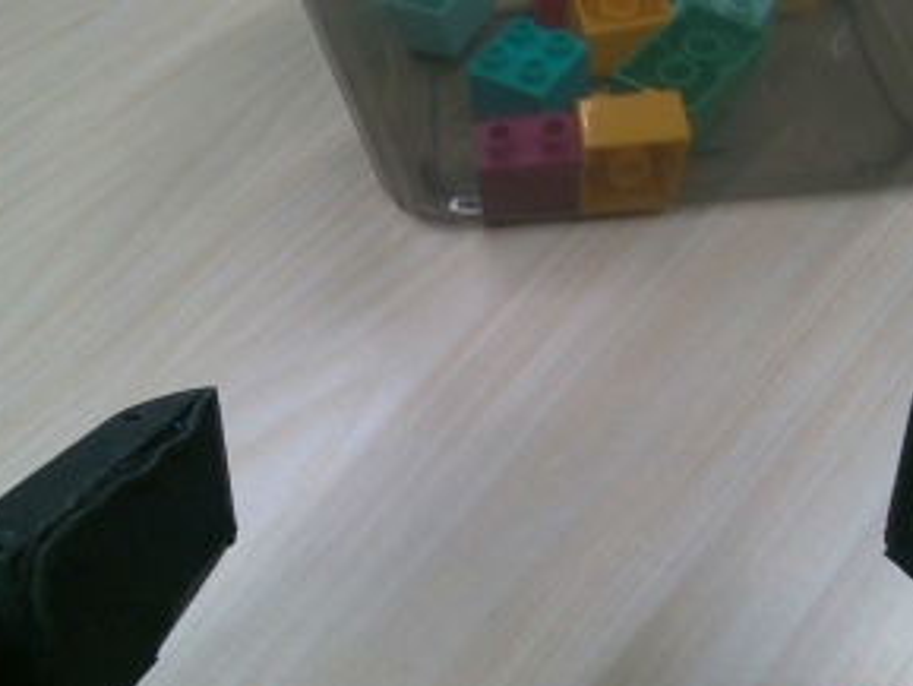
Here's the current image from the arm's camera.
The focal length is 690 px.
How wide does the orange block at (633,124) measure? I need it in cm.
3.0
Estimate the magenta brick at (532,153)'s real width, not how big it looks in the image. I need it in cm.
3.0
